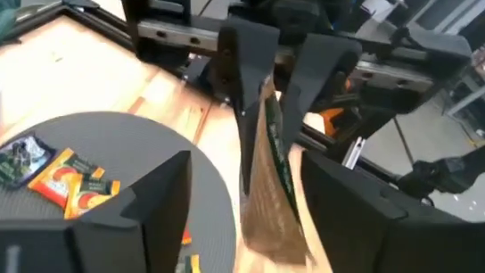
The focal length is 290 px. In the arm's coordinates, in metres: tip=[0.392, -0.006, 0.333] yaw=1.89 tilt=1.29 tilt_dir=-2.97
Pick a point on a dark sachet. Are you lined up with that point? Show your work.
Dark sachet: at (16, 161)
Where the gripper would land, going straight down: (248, 165)
Offset right in the image ≈ -0.162 m
Offset up in the image ≈ 0.189 m
Image right, in the arm's axes = (cos(yaw), sin(yaw)) = (cos(1.89), sin(1.89)) = (-0.314, 0.949)
Image up, in the arm's axes = (-sin(yaw), cos(yaw)) = (-0.949, -0.314)
Move = offset right × image right + offset up × image up = -0.162 × (-0.314, 0.949) + 0.189 × (-0.949, -0.314) = (-0.128, -0.213) m
Goal = tip + move = (0.392, -0.006) + (-0.128, -0.213) = (0.264, -0.219) m
Distance to move = √((-0.128)² + (-0.213)²) = 0.249 m
Lined up (within 0.02 m)? 0.249 ≥ 0.02, so no
